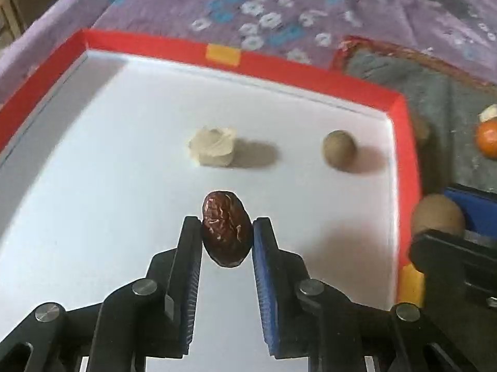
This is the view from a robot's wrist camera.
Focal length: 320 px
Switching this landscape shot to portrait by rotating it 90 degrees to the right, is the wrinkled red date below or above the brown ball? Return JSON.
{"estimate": "above"}

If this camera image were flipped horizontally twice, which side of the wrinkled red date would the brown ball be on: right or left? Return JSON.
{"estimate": "right"}

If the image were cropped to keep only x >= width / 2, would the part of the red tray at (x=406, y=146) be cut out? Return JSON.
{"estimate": "no"}

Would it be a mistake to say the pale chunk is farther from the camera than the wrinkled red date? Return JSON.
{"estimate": "no"}

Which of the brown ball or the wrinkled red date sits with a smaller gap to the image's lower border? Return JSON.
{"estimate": "the wrinkled red date"}

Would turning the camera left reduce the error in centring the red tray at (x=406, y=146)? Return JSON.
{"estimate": "no"}

